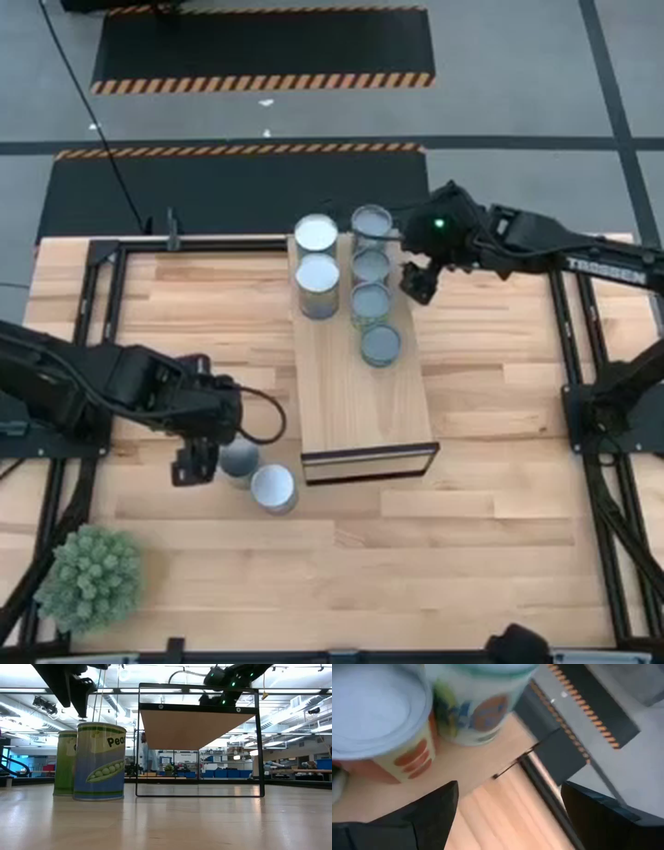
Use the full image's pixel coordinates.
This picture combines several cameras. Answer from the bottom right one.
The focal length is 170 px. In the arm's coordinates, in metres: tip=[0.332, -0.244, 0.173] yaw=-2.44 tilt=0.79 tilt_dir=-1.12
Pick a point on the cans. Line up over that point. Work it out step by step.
Cans: pixel (378, 716)
Spot straight below the gripper: (476, 811)
Gap right in the image ≈ -0.078 m
Gap up in the image ≈ 0.029 m
Image right, in the arm's axes = (cos(yaw), sin(yaw)) = (cos(-2.44), sin(-2.44)) = (-0.764, -0.645)
Image up, in the arm's axes = (-sin(yaw), cos(yaw)) = (0.645, -0.764)
Move = gap right · image right + gap up · image up = -0.078 · (-0.764, -0.645) + 0.029 · (0.645, -0.764) = (0.078, 0.028) m
New position = tip + move = (0.332, -0.244) + (0.078, 0.028) = (0.410, -0.216) m
Length of the move = √(0.078² + 0.028²) = 0.083 m
Lined up to begin with (within 0.02 m)? 0.083 ≥ 0.02, so no
